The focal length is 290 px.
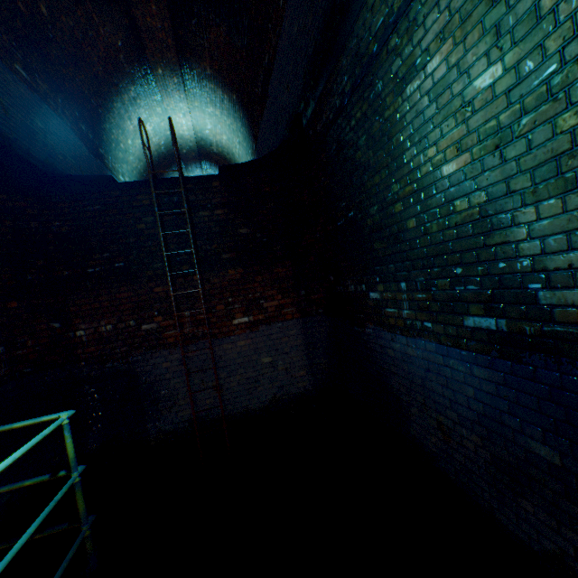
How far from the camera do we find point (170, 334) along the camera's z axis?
4691 mm

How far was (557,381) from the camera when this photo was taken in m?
1.61

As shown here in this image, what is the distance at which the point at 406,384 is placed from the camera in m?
3.08

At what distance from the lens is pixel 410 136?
2.40 m

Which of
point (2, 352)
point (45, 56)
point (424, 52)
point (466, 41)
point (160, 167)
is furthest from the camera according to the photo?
point (160, 167)

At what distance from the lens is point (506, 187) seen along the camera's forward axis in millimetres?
1698

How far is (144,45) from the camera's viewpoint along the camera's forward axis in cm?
759

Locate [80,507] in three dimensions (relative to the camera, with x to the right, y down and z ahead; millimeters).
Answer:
(-1749, 1832, 2428)

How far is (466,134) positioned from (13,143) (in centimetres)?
637

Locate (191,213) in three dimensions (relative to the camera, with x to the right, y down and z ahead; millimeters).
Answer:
(-1605, -1247, 4777)

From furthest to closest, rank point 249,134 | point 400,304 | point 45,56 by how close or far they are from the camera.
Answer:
1. point 249,134
2. point 45,56
3. point 400,304

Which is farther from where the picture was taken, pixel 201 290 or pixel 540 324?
pixel 201 290

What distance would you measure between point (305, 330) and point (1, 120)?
5.82 metres

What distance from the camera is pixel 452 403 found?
8.06 feet

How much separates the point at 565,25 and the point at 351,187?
90.0 inches

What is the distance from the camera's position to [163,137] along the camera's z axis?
11.9 m

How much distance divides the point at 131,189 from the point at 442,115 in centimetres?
441

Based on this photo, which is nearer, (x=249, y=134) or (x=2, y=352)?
(x=2, y=352)

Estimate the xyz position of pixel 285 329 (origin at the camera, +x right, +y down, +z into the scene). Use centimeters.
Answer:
(-6, 71, 509)

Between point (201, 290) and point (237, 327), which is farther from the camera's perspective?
point (237, 327)

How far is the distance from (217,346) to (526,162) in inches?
175

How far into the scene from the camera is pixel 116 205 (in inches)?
179

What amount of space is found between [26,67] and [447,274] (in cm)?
785
